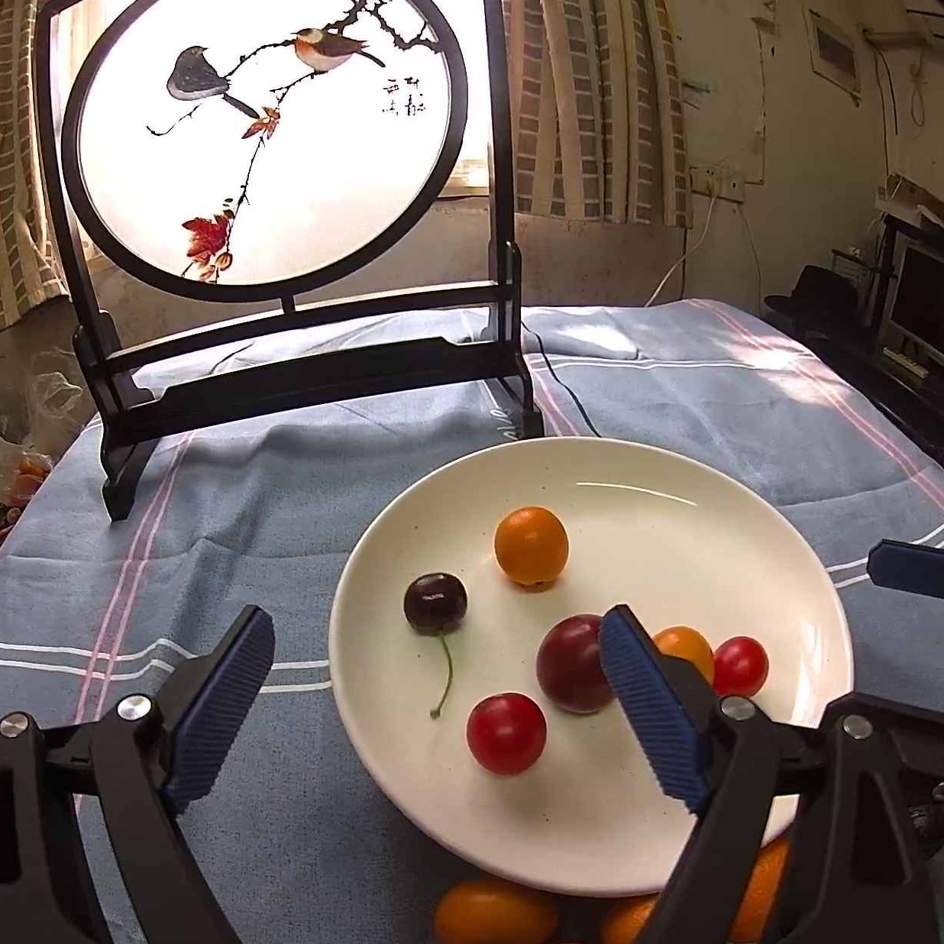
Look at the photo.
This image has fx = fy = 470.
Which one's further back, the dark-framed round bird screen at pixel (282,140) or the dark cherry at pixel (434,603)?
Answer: dark-framed round bird screen
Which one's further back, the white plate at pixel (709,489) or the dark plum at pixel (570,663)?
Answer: white plate
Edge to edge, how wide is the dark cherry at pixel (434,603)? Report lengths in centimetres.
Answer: 3.0
